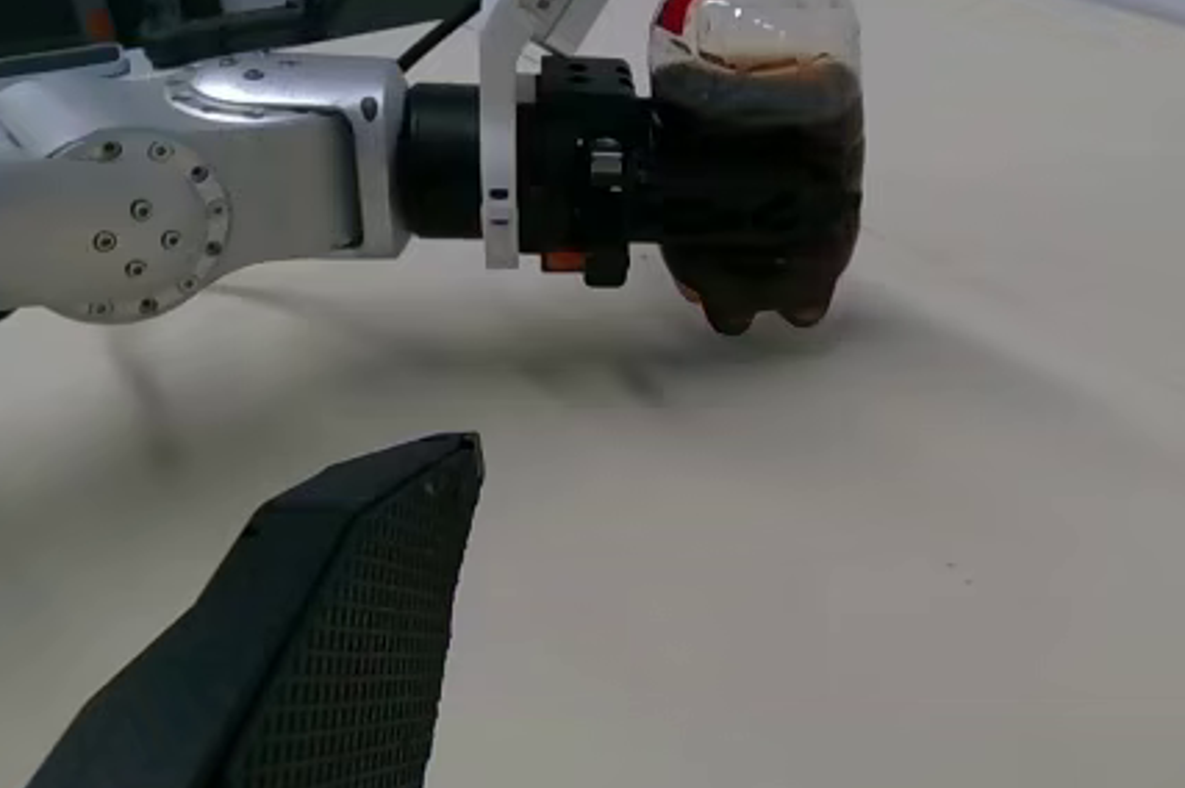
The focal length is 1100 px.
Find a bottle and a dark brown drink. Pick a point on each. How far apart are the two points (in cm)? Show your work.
Bottle: at (756, 70), depth ≈ 32.0 cm
Dark brown drink: at (761, 140), depth ≈ 32.8 cm
Gap in the image plane ≈ 1.9 cm
Depth gap = 32.8 − 32.0 = 0.8 cm
Straight-line distance = √(gap in the image plane² + depth gap²) = √(1.9² + 0.8²) = 2.1 cm
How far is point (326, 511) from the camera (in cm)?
7.6
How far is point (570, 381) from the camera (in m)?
0.356
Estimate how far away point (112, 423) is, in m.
0.335
